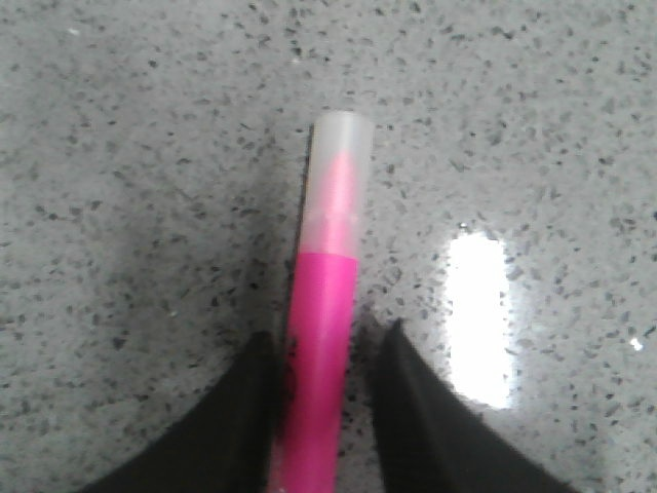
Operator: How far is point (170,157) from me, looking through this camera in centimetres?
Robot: 13.3 centimeters
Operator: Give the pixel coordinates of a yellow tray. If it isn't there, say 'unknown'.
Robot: unknown
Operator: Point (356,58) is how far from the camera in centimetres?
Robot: 13.4 centimeters
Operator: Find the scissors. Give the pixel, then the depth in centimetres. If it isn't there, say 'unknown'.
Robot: unknown
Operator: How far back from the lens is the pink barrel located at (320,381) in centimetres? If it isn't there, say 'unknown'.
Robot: 10.9 centimeters
